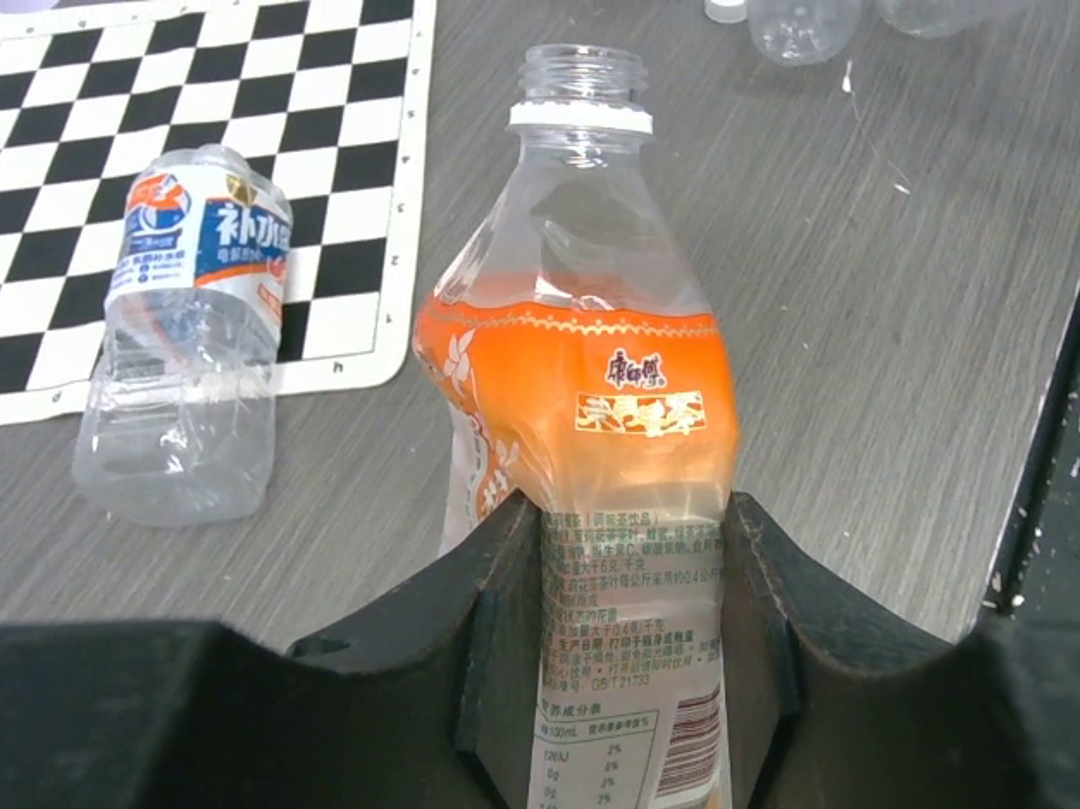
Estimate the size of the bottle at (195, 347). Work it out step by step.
Real size ≈ 18.1 cm
Opposite edges: (160, 526), (234, 153)
Apparent size = √((234 - 160)² + (526 - 153)²) = 380 px
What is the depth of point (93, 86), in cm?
48.8
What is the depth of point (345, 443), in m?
0.352
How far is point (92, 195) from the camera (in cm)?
44.1
